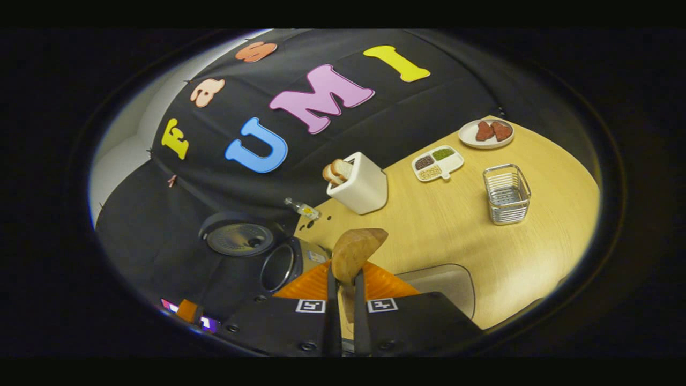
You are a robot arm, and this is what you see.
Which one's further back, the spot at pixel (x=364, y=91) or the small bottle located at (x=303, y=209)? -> It's the small bottle located at (x=303, y=209).
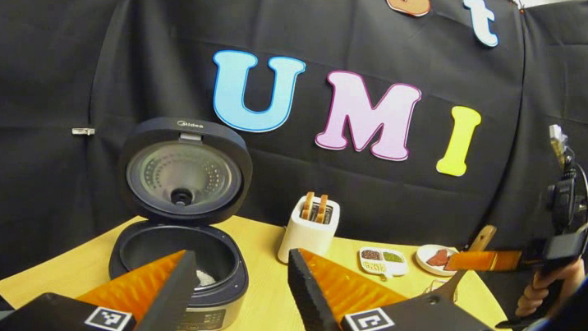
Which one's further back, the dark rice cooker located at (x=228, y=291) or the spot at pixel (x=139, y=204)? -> It's the spot at pixel (x=139, y=204).
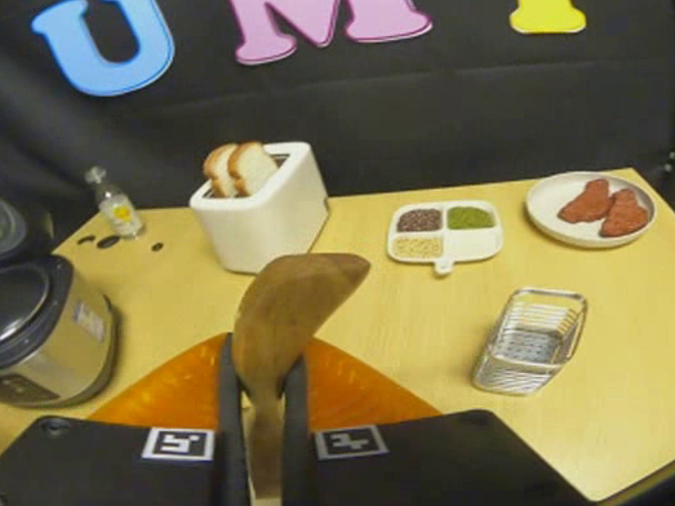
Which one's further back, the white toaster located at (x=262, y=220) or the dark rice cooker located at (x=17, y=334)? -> It's the white toaster.
